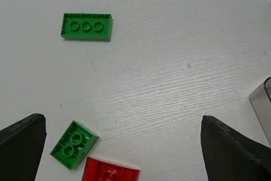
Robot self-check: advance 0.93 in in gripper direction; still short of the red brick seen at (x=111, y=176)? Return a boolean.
True

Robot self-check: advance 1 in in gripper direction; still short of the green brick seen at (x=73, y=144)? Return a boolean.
True

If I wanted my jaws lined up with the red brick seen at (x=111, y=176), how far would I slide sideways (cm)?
1.8 cm left

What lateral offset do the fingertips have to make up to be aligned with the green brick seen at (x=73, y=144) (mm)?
62 mm left

